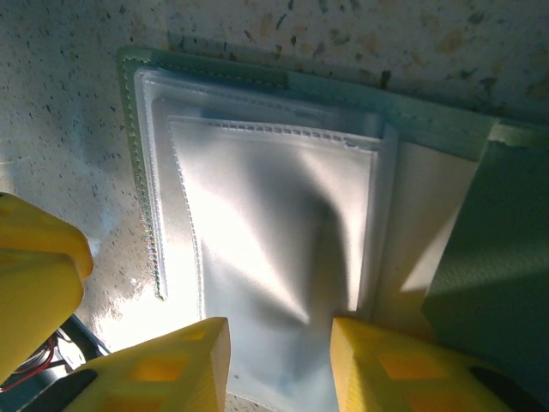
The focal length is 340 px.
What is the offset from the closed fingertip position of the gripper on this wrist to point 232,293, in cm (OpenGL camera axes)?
(-1.5, 0.9, -1.1)

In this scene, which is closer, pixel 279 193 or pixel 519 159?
pixel 519 159

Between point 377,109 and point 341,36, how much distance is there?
17 mm

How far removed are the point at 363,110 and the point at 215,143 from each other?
3.7cm

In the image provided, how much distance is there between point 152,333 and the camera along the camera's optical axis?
194mm

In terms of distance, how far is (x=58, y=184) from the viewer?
0.198m

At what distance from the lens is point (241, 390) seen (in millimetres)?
120

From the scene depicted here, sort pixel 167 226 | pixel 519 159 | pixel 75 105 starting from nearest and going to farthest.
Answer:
pixel 519 159, pixel 167 226, pixel 75 105

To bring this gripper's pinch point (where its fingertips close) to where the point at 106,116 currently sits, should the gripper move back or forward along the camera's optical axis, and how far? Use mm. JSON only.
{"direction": "forward", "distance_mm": 42}

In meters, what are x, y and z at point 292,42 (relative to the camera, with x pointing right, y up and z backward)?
(0.004, 0.037, -0.075)

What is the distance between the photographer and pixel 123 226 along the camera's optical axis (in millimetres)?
163

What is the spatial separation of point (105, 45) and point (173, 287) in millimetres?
93

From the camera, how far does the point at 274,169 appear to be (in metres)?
0.076

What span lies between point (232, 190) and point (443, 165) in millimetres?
48

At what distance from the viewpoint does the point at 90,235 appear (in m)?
0.197

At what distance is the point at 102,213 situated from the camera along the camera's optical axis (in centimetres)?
17.4

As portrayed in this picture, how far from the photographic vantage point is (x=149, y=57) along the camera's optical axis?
105 mm

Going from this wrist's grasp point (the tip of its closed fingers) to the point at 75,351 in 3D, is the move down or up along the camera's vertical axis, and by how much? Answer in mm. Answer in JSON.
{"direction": "down", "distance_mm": 106}

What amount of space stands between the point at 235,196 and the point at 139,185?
63 millimetres

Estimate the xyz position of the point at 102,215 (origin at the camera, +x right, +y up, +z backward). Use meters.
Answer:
(-0.091, -0.003, -0.175)

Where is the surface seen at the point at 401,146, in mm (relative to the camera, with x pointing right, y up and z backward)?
(25, 12, -66)

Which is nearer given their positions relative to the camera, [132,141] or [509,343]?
[509,343]

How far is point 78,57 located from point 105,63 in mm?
19

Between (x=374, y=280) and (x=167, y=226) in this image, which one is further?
(x=167, y=226)

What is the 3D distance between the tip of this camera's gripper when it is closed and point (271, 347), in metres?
0.012

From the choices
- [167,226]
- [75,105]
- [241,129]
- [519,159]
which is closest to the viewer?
[519,159]

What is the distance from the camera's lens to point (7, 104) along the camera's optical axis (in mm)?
200
